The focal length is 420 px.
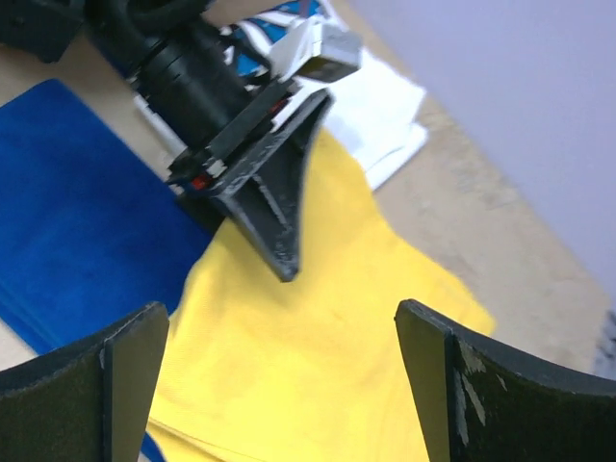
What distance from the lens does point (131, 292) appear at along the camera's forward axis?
11.96 inches

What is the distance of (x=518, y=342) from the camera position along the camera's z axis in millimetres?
476

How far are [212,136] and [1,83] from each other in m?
0.21

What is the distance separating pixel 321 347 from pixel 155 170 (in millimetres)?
209

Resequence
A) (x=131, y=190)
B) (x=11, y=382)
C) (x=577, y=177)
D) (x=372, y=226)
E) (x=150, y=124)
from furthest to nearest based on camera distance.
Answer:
1. (x=577, y=177)
2. (x=372, y=226)
3. (x=150, y=124)
4. (x=131, y=190)
5. (x=11, y=382)

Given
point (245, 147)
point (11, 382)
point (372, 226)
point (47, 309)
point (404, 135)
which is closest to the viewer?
point (11, 382)

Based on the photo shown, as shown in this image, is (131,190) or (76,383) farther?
(131,190)

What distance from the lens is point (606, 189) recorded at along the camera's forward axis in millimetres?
502

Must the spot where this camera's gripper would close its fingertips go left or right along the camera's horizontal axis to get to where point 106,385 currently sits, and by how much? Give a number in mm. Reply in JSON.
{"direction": "left", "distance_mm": 37}

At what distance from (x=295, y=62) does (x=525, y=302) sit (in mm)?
394

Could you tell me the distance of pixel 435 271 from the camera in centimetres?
44.9

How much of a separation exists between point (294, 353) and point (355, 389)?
0.07 metres

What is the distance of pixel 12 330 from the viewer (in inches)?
10.66

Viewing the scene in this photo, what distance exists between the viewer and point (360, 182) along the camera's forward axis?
1.388 feet

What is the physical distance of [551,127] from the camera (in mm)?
496

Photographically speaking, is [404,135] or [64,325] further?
[404,135]

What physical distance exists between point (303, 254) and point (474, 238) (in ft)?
0.77

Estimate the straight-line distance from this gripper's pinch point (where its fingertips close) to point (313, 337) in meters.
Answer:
0.22

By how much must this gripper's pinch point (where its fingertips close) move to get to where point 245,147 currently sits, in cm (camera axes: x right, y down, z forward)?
(-2.8, -7.8, 10.3)

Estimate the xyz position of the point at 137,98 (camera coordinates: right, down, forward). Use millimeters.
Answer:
(-151, -117, 361)

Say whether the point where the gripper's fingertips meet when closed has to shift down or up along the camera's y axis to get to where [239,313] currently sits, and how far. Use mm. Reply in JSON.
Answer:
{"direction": "down", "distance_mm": 36}

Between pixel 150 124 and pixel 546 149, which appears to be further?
pixel 546 149

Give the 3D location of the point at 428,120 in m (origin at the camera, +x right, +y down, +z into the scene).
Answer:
(0.151, -0.138, 0.534)

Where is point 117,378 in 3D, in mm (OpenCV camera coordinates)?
(-46, 36, 98)

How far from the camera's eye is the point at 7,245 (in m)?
0.28

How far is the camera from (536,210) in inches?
22.44

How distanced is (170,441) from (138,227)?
15.8cm
